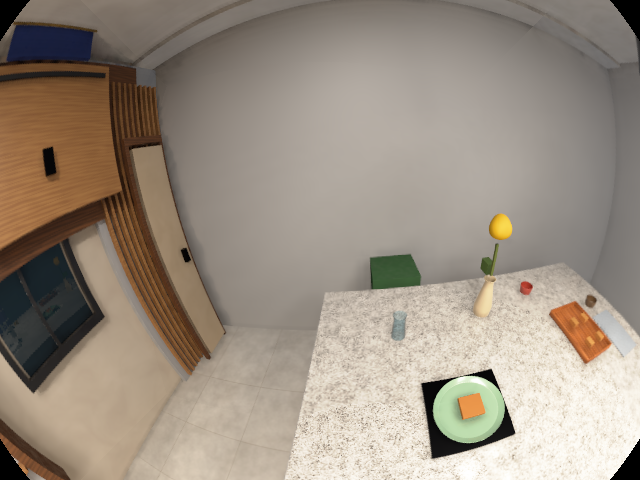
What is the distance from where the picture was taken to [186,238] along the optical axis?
220.5 cm

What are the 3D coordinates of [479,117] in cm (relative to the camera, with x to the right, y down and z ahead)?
(132.1, -101.4, 136.0)

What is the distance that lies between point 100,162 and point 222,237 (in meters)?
1.374

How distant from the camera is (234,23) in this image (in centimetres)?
124.1

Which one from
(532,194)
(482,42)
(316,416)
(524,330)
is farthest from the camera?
(532,194)

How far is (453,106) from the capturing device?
137.4 cm

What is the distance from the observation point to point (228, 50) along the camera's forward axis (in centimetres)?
138.9

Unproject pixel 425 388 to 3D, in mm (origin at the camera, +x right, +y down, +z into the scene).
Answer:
(450, 634, 751)

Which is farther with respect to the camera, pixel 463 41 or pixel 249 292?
pixel 249 292

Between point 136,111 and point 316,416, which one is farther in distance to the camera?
point 136,111

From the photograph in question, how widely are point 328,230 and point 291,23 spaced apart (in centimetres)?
186.5

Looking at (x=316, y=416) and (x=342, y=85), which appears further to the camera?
(x=342, y=85)

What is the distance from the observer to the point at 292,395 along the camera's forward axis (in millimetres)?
1678

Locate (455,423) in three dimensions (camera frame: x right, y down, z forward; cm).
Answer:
(51.4, 69.6, 55.0)

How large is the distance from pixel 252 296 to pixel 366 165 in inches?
70.07

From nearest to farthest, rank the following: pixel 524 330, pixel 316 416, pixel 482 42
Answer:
pixel 316 416, pixel 524 330, pixel 482 42

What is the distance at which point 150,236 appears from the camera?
1572mm

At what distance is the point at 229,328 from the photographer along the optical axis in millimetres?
2609

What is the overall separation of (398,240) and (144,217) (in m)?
2.206

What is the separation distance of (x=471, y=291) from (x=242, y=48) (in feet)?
8.572

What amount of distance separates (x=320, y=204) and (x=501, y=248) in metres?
1.856

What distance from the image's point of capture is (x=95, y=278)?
1122 mm

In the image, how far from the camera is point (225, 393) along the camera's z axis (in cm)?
170.1
